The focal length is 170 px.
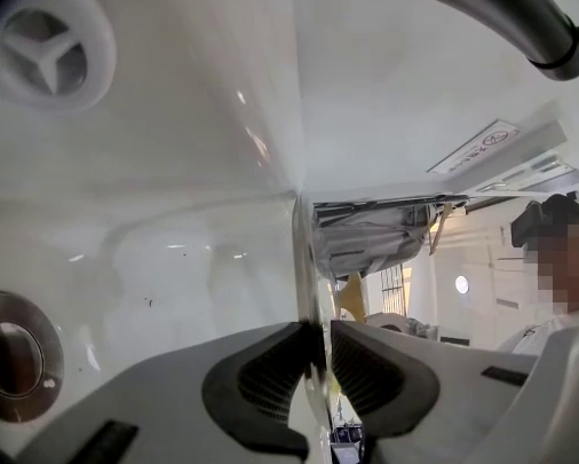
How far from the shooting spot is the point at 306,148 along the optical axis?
26.7 centimetres

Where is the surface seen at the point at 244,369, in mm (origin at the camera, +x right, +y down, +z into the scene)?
(-19, 53, 57)

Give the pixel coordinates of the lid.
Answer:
(306,274)

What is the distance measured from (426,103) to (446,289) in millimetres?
6002

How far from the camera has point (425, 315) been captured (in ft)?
12.998

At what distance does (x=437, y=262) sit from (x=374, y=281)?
217.0cm

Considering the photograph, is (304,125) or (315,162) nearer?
(304,125)

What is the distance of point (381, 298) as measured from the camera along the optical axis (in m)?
4.291

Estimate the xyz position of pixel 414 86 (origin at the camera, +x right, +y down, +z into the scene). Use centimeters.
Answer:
(14.3, -17.9, 13.5)

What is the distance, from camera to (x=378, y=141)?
0.256 meters

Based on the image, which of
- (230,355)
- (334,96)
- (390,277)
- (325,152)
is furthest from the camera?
(390,277)

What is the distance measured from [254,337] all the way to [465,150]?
0.516 m

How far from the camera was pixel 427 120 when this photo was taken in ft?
0.629

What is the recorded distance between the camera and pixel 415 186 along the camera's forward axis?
449 millimetres

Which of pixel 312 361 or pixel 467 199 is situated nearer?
pixel 312 361

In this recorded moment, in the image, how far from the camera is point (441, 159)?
0.306 m

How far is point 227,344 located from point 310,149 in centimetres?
28.4

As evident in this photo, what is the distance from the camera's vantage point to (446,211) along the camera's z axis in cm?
60.0
